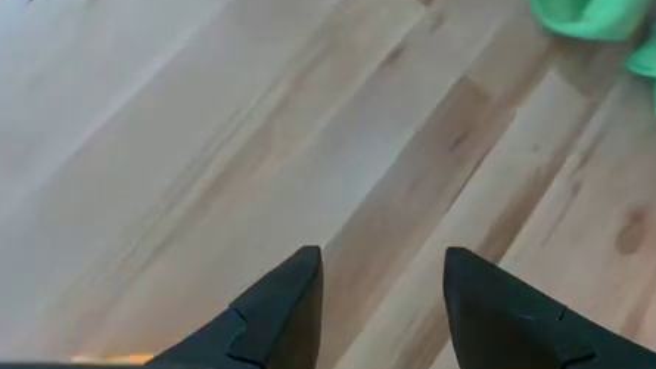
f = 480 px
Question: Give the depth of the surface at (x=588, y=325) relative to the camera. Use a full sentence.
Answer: The picture puts the surface at (x=588, y=325) at a depth of 6.8cm.

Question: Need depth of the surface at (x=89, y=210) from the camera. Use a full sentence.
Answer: The surface at (x=89, y=210) has a depth from the camera of 25.0cm.

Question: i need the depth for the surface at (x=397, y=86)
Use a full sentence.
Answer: The range from the camera to the surface at (x=397, y=86) is 29.3cm.

